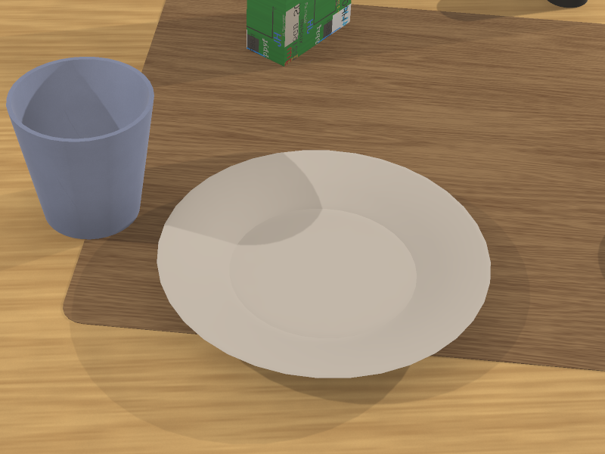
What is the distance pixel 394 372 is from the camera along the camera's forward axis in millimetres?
698

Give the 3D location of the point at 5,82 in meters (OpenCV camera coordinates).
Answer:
(-0.224, -0.109, 0.903)

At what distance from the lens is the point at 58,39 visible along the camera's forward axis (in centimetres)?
94.8

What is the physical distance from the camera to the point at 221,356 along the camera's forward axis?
2.306ft

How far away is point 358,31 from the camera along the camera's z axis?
0.972 metres

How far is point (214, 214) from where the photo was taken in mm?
778

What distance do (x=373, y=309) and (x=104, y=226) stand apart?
0.596 feet

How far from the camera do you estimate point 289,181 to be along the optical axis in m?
0.807

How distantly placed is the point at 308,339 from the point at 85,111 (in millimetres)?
220

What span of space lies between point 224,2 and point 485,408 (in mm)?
462

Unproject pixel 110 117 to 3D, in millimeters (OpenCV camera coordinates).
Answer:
(-127, -72, 790)

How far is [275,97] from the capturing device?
2.951 feet

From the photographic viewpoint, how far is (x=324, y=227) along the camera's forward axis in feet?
2.575

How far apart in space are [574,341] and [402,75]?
291 millimetres

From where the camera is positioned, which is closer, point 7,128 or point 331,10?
point 7,128

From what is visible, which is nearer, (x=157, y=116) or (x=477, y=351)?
(x=477, y=351)

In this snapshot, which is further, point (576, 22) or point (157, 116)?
point (576, 22)
